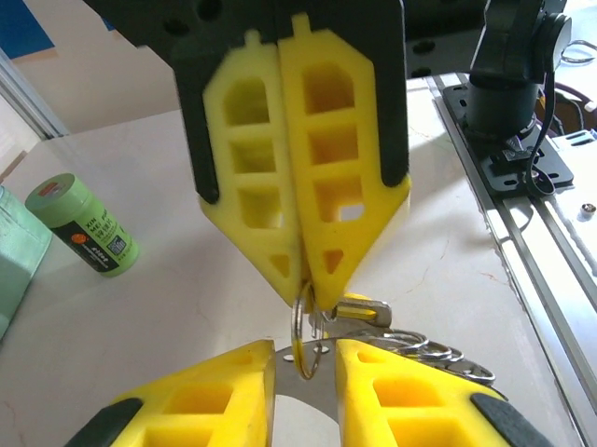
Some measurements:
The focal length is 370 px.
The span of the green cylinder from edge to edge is 4.8 cm.
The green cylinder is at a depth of 32.3 cm.
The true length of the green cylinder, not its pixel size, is 11.4 cm.
